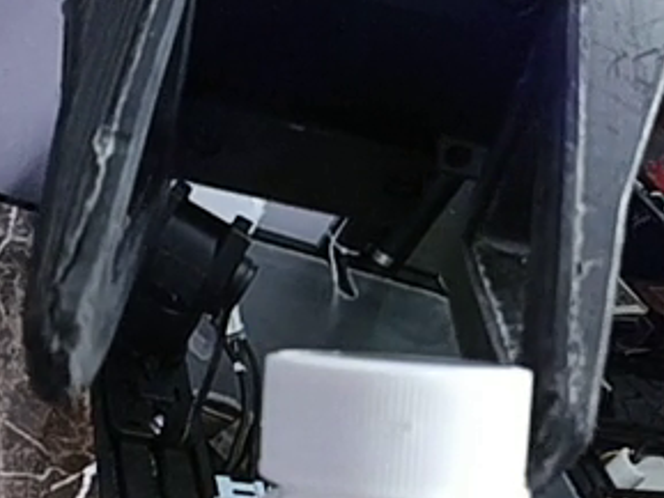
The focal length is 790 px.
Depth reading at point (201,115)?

about 14.6 cm

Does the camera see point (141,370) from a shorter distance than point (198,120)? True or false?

false

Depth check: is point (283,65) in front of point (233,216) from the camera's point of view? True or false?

true

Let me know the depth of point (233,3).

about 13.8 cm

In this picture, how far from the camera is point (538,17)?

about 12.8 cm

